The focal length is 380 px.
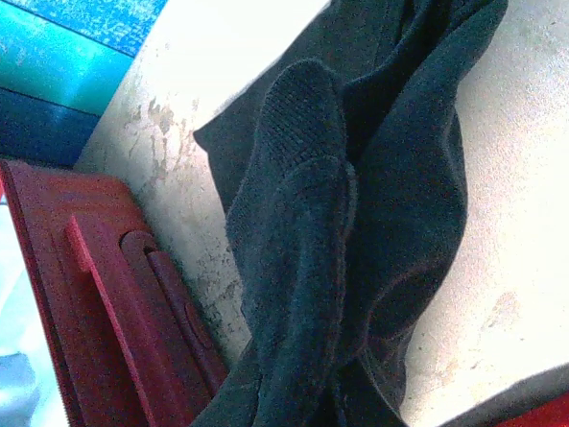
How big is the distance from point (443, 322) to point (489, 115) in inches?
4.62

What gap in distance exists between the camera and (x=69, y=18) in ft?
1.212

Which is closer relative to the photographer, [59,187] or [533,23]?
[533,23]

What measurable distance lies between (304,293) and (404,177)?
8.5cm

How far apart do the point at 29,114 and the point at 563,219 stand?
51.0 cm

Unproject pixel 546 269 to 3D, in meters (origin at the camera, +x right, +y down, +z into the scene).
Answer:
(0.130, 0.028, 0.182)

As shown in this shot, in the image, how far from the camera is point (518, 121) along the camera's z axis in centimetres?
19.0

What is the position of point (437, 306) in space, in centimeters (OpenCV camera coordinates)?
(8.8, 5.4, 21.3)

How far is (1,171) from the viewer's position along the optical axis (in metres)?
0.297

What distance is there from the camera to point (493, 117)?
198 mm

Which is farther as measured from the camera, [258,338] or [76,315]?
[76,315]

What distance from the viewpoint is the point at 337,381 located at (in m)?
0.065

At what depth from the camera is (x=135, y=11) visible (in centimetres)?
38.8

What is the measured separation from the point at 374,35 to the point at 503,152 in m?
0.101

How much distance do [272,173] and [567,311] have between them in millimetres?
178

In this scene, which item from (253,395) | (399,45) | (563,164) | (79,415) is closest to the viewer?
(253,395)

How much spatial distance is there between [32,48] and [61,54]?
26mm

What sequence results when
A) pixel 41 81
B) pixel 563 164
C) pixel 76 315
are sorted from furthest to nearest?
pixel 41 81 → pixel 76 315 → pixel 563 164

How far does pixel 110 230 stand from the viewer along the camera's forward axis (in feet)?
1.017

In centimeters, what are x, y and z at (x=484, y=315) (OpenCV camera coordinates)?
(10.7, 5.5, 19.8)

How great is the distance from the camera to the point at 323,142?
7.6 cm

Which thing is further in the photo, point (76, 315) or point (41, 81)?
point (41, 81)

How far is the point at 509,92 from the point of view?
7.60 inches
